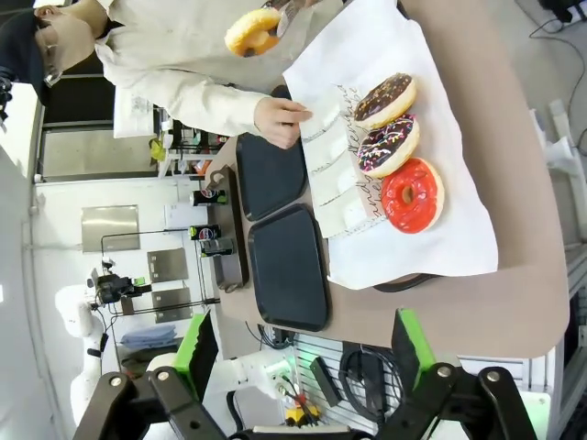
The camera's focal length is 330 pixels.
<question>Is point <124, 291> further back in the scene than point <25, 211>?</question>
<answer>no</answer>
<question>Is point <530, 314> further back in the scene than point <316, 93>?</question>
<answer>no</answer>
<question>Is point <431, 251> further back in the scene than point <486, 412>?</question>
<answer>yes</answer>
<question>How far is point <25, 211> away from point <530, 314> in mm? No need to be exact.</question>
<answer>5211</answer>
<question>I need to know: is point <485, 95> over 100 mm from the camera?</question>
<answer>yes</answer>
